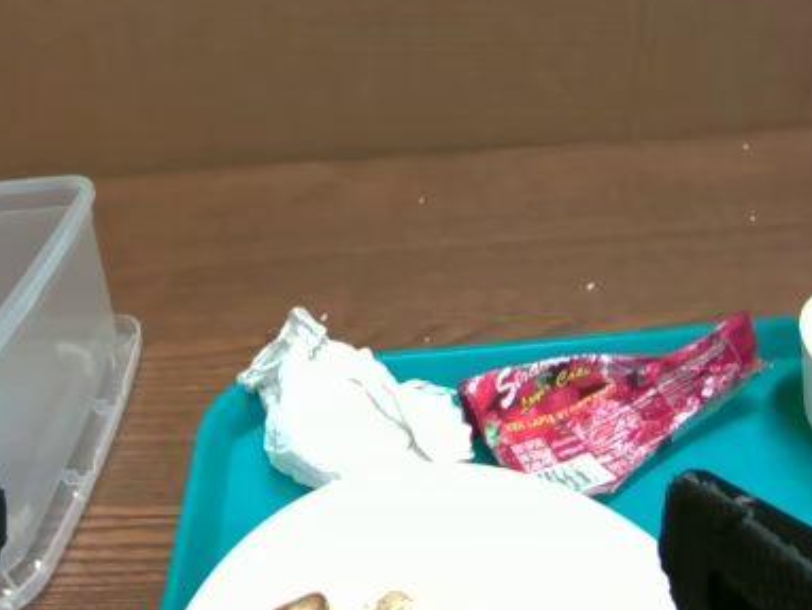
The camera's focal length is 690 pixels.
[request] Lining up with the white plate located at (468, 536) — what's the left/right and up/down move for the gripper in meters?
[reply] Adjust 0.050 m right and 0.136 m down.
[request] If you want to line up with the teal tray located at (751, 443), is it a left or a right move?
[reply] Right, I think.
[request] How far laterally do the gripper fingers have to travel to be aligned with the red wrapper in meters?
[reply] Roughly 0.106 m right for the red wrapper.
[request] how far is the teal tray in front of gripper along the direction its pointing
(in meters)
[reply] Approximately 0.162 m.
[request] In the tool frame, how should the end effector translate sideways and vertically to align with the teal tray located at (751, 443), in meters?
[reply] Go 0.182 m right and 0.134 m down.
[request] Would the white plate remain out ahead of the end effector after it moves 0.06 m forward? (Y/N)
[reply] Y.
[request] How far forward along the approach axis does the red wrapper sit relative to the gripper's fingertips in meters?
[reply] I'd say 0.170 m.
